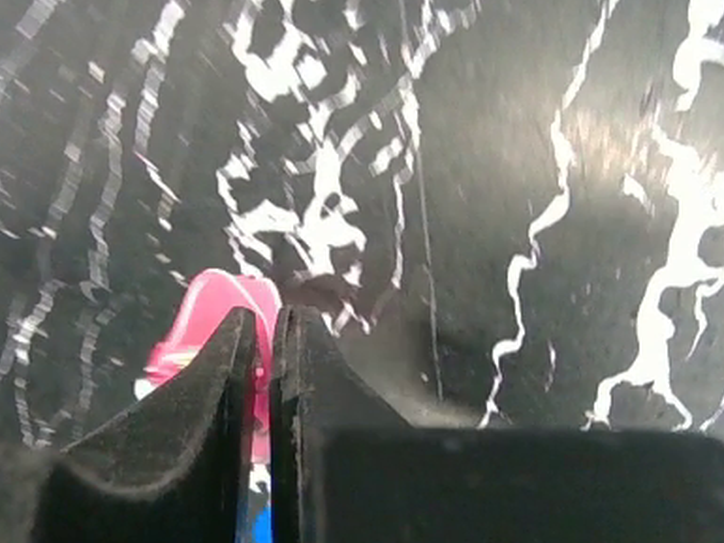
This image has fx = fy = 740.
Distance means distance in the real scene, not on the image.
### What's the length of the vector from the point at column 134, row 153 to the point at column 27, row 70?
55 millimeters

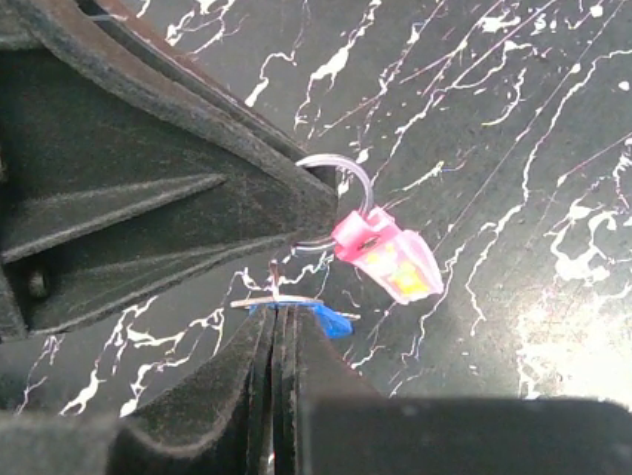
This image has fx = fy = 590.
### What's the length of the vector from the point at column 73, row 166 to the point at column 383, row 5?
306 millimeters

